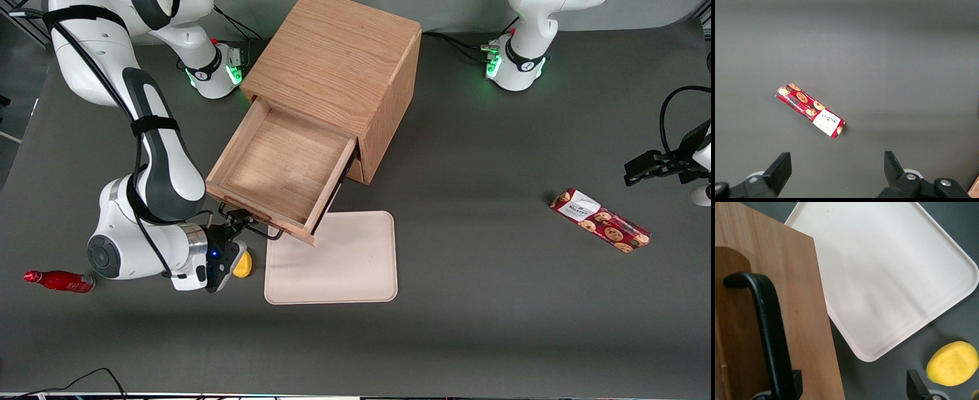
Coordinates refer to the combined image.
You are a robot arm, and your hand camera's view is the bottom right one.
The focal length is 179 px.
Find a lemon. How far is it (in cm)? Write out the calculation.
Pixel: (953, 363)
Edges: (935, 382), (972, 345)
Apparent size = √((972 - 935)² + (382 - 345)²) = 52 px
Real size ≈ 8.0 cm
Depth = focal length · real size / apparent size = 179 · 8.0 / 52 = 27.5 cm
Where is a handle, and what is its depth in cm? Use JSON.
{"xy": [772, 339], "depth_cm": 10.2}
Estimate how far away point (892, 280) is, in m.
0.329
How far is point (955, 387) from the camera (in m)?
0.302
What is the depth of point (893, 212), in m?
0.318
